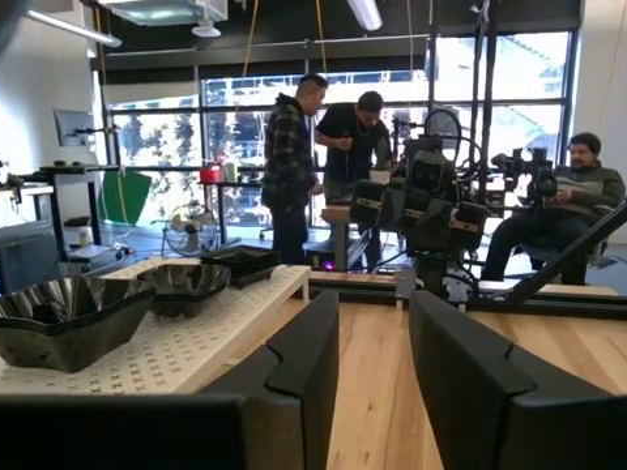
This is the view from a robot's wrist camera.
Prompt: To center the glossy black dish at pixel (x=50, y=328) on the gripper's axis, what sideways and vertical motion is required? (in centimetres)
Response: Left by 17 centimetres; down by 7 centimetres.

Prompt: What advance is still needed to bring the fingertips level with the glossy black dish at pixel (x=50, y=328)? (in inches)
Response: 4 inches.

